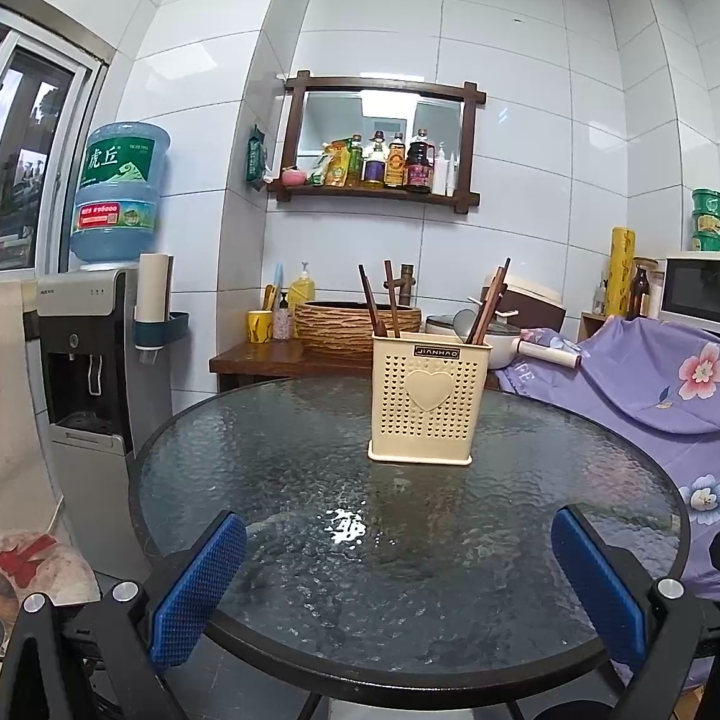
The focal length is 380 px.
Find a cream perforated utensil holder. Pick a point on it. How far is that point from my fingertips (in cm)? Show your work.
Where the fingertips would meet: at (399, 500), depth ≈ 13.1 cm
Cream perforated utensil holder: at (429, 395), depth ≈ 45.1 cm
Forward = object depth - fingertip depth = 45.1 - 13.1 = 32.0 cm
Right of the fingertips ≈ 3.5 cm
Down from the fingertips ≈ -4.1 cm
Straight-line distance = sqrt(forward^2 + right^2 + down^2) = sqrt(32.0^2 + 3.5^2 + (-4.1)^2) = 32.5 cm
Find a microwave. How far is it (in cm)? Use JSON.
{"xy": [711, 288], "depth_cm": 79.8}
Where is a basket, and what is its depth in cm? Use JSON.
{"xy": [356, 328], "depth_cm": 98.0}
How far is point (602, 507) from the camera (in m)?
0.396
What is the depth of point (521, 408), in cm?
75.6
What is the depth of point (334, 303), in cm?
126.5
